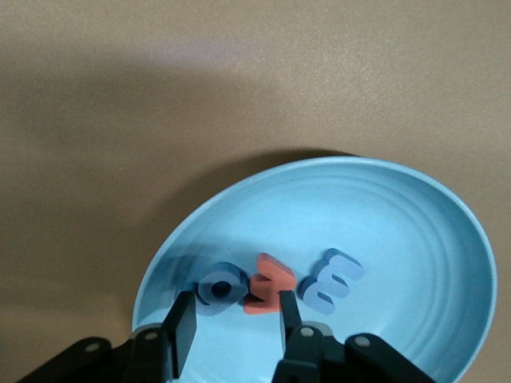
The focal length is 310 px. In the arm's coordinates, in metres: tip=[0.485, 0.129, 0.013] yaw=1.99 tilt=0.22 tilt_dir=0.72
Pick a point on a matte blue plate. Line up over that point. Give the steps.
Matte blue plate: pixel (415, 238)
Where the gripper would land: (236, 299)
Error right in the image ≈ 0.103 m
Error up in the image ≈ 0.027 m
Image right, in the arm's axes = (cos(yaw), sin(yaw)) = (cos(1.99), sin(1.99)) = (-0.407, 0.913)
Image up, in the arm's axes = (-sin(yaw), cos(yaw)) = (-0.913, -0.407)
Move = error right · image right + error up · image up = 0.103 · (-0.407, 0.913) + 0.027 · (-0.913, -0.407) = (-0.067, 0.083) m
Target = tip + move = (0.485, 0.129) + (-0.067, 0.083) = (0.418, 0.212) m
Distance to move = √((-0.067)² + 0.083²) = 0.107 m
Lined up before moving (within 0.02 m)? 0.107 ≥ 0.02, so no
